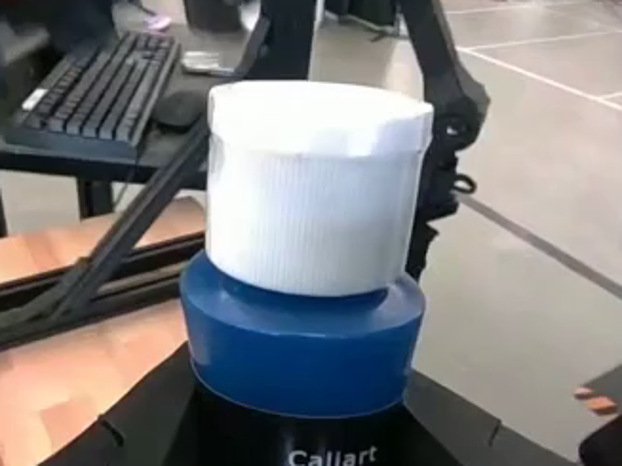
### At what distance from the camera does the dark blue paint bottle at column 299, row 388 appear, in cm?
7.2

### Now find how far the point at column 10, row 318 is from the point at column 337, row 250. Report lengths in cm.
52.3

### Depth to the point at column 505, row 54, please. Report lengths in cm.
451.5

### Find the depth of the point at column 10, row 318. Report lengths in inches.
20.2

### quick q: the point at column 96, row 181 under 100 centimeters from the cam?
Yes.

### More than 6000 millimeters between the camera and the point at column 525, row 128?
No.

